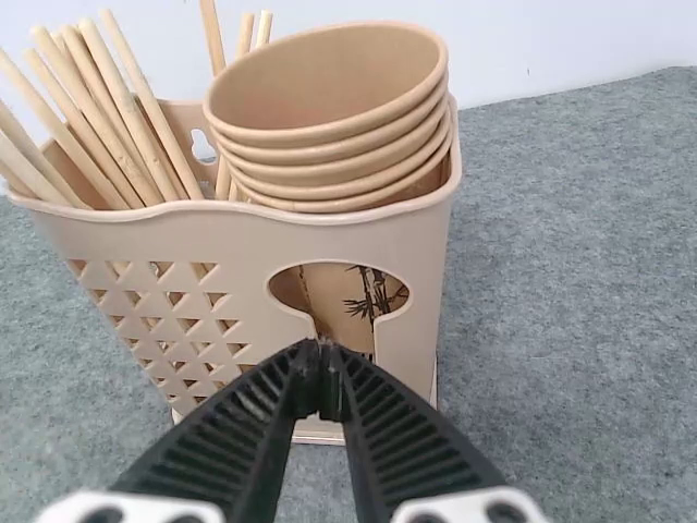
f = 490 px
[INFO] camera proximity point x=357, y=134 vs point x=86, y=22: point x=357, y=134
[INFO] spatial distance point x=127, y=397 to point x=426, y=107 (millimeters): 240
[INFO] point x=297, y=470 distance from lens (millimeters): 237
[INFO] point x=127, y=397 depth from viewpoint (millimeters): 280
